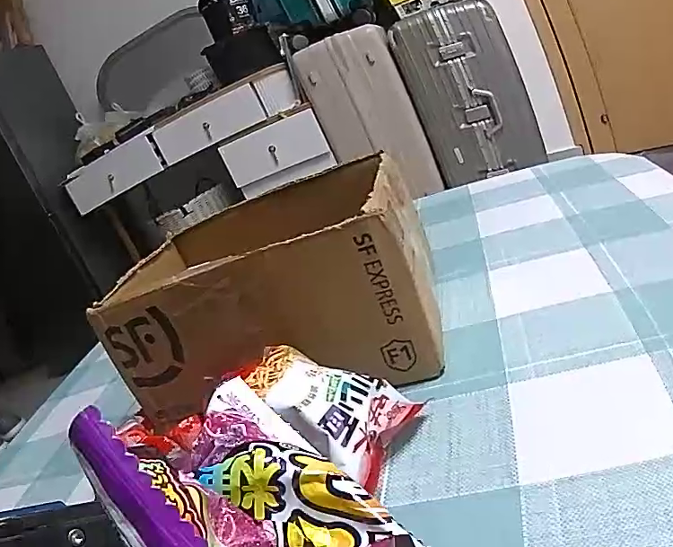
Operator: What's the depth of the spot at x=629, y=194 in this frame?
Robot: ~45.8 cm
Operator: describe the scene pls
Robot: An open SF Express cardboard box sits on a table with a checked cloth, with colorful snack packages in front and drawers and luggage behind.
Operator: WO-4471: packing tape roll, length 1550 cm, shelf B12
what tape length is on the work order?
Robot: 1550 cm
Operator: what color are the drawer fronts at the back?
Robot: The drawer fronts are white.
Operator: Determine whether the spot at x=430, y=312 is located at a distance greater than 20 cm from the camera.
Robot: Yes
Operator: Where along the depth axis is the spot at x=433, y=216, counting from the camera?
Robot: ~57.9 cm
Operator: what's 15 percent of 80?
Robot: 15 percent of 80 is 12.
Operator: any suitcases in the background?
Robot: Yes, there are suitcases standing against the back wall.
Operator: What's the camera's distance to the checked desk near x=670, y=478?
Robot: ~17.8 cm
